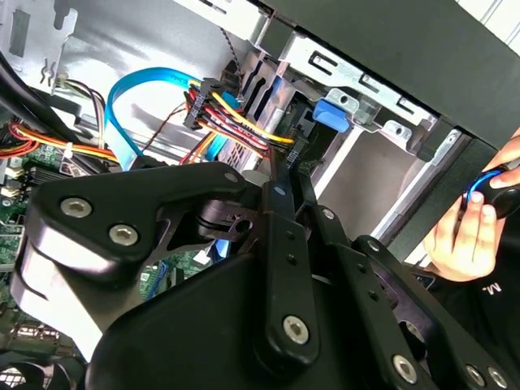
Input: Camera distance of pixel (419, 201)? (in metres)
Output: 0.169 metres
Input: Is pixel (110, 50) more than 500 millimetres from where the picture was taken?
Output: nope
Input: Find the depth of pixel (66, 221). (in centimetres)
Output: 6.6 centimetres
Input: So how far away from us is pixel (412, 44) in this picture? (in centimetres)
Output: 12.5 centimetres
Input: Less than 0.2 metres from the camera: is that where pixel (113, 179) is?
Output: yep
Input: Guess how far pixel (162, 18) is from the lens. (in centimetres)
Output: 25.2 centimetres
